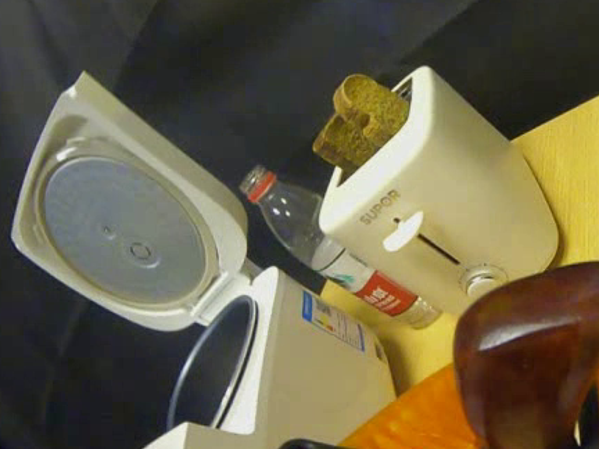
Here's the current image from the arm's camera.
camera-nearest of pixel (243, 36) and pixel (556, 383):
pixel (556, 383)
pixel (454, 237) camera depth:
26 cm
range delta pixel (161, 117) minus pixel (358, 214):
54 cm
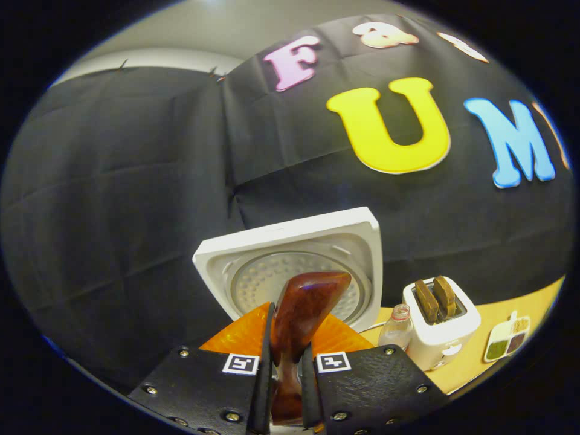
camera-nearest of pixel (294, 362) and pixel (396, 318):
pixel (294, 362)
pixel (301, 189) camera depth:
63 cm
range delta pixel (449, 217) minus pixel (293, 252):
19 cm
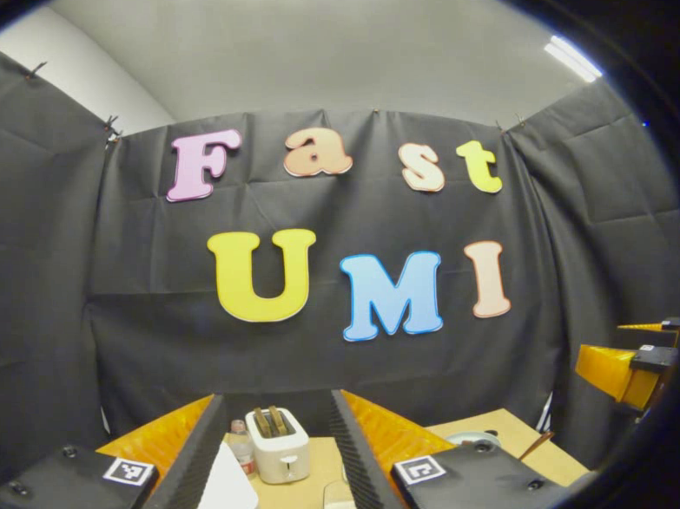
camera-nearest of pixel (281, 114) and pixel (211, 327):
pixel (211, 327)
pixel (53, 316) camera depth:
52 cm
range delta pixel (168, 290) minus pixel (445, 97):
-118 cm
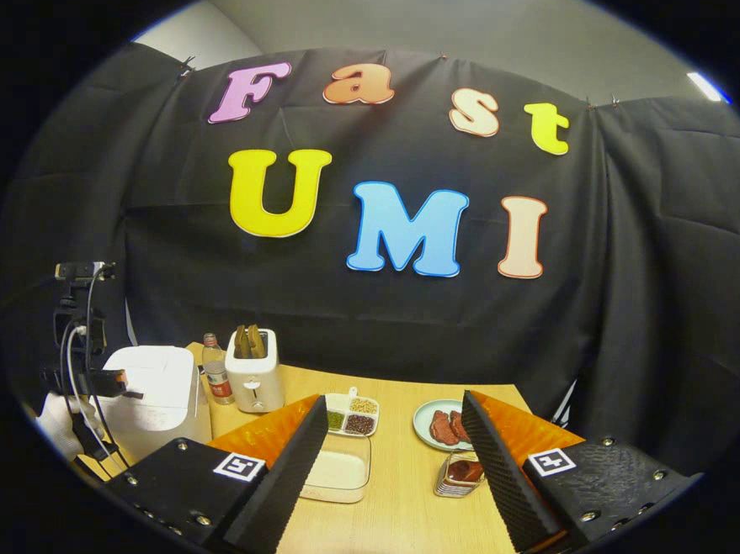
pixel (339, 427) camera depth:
52 cm
